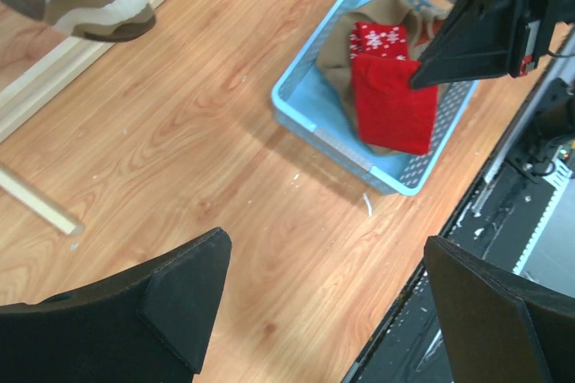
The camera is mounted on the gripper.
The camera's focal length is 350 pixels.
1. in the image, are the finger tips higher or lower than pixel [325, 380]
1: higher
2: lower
1
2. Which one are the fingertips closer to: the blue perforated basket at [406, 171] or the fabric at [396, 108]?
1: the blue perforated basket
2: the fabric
2
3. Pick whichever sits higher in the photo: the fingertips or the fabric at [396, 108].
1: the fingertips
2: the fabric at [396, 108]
2
